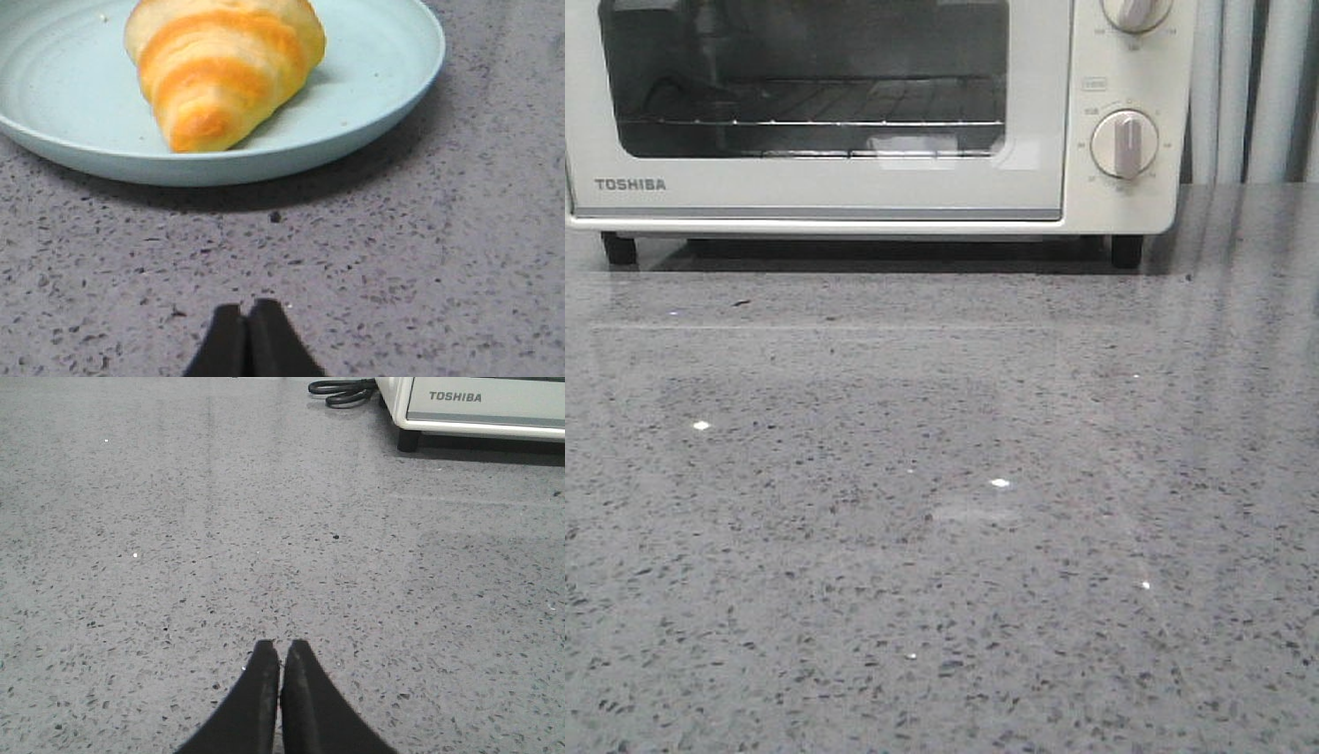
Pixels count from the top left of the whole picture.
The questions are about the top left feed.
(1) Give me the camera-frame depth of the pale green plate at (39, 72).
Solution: approx. 278 mm
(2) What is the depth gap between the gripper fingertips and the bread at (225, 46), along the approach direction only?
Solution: approx. 132 mm
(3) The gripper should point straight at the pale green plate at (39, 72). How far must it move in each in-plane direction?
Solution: left by 95 mm, up by 20 mm
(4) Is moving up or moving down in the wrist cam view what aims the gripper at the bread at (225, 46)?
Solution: up
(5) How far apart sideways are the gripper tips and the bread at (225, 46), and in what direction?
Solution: left by 9 mm
